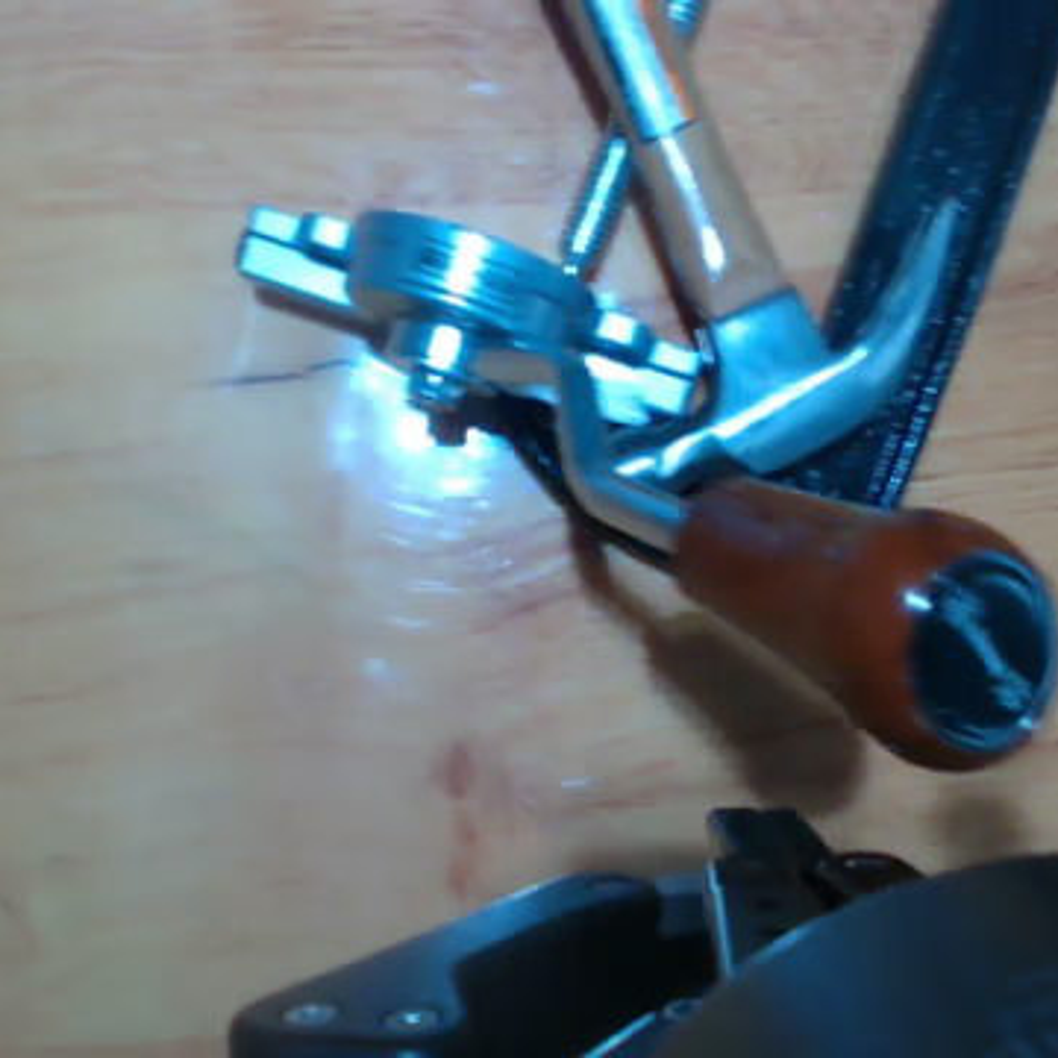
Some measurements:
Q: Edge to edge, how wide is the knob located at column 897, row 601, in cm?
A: Roughly 3.7 cm.
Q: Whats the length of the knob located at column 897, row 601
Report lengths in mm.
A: Roughly 75 mm.
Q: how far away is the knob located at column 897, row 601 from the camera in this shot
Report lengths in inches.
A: Roughly 8.7 in.
